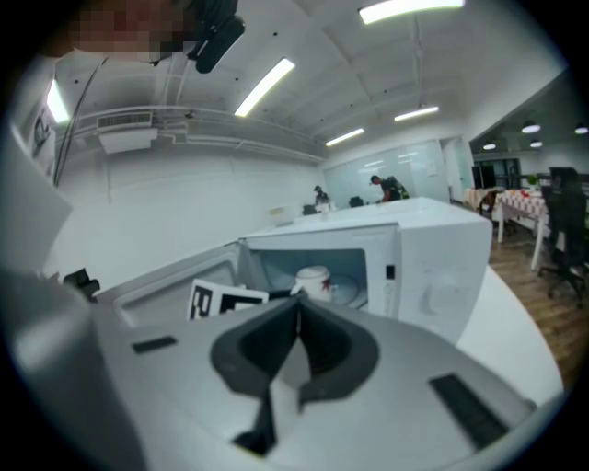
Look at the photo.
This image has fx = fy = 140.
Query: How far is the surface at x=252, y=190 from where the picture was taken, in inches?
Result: 133.3
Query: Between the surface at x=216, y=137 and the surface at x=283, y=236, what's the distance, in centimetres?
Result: 312.3
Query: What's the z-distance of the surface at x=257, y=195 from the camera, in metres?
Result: 3.475
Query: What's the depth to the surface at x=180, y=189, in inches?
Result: 87.0
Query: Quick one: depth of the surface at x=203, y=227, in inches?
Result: 99.6
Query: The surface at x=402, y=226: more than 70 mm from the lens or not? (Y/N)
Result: Y
